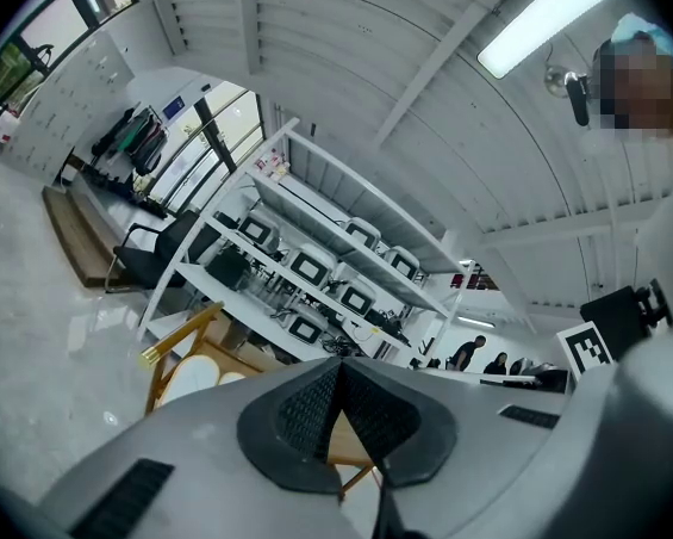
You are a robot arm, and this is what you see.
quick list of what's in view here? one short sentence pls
A white shelving unit holding several white-and-black devices, wooden chairs, a black chair, hanging clothes, a few people, a ceiling light and the gripper.
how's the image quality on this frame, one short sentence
It's brightly lit and fairly clear, but tilted with heavy fisheye distortion, and a face at the upper right is pixelated.
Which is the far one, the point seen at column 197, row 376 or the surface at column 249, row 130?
The surface at column 249, row 130.
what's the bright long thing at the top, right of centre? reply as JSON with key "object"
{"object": "ceiling light"}
